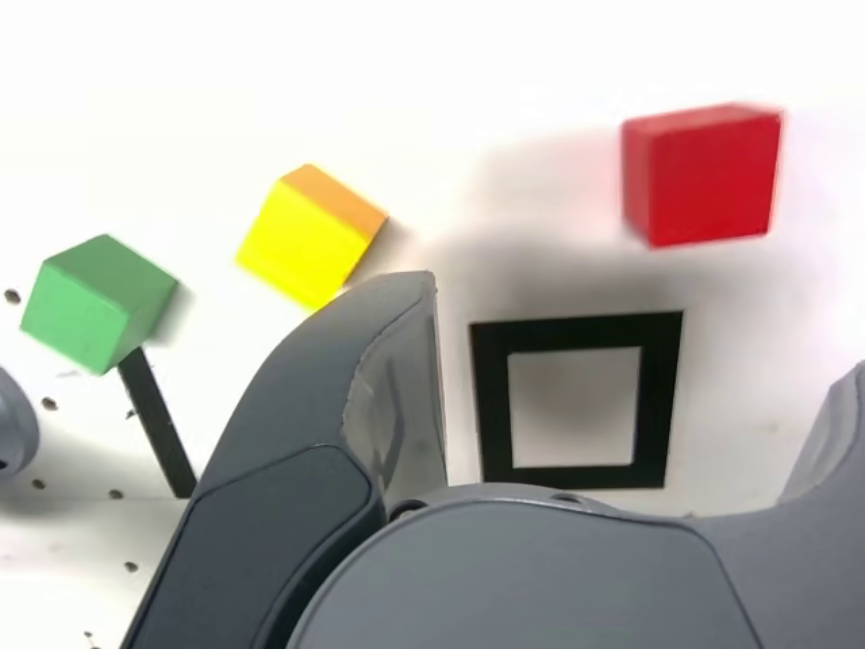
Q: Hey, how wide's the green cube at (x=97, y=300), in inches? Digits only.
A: 2.1
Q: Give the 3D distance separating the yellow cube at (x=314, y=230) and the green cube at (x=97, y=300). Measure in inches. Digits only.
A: 4.0
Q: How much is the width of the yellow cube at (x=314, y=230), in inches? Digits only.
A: 1.6
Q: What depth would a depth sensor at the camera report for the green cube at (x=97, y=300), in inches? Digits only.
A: 8.6
